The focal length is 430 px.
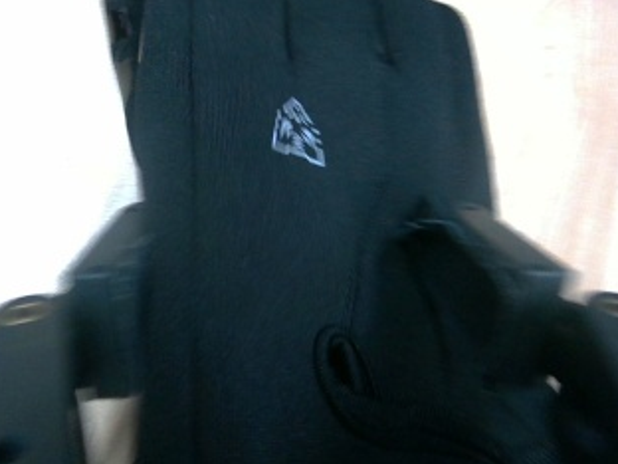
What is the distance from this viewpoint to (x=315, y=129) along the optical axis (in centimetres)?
11.4

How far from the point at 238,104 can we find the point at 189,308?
0.168 feet

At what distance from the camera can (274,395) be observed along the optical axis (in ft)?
0.284

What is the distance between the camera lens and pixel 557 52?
17.3 centimetres

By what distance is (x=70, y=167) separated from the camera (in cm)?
10.7

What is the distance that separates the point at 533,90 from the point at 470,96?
3.6 cm

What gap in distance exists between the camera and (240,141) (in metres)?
0.101

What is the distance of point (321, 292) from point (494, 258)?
0.117ft

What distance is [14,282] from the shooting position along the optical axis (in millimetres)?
94

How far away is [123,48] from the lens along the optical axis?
10.6 cm

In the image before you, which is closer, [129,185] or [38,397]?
[38,397]

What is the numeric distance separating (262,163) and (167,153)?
0.022 meters

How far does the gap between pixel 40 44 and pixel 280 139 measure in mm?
75

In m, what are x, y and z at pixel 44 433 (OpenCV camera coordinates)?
(-0.031, 0.024, 0.047)

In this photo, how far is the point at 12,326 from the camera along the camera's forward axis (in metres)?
0.061

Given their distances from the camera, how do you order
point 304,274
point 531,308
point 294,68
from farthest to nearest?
point 294,68 → point 304,274 → point 531,308

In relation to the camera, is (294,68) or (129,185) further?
(294,68)

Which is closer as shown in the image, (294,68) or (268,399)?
(268,399)

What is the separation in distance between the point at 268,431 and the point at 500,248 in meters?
0.056

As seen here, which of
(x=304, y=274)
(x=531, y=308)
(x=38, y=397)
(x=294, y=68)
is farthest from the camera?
(x=294, y=68)

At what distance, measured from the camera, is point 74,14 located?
104 millimetres

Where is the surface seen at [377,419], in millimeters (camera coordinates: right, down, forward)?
(14, 39, 91)

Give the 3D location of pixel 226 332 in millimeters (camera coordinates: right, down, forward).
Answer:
(-17, 21, 88)
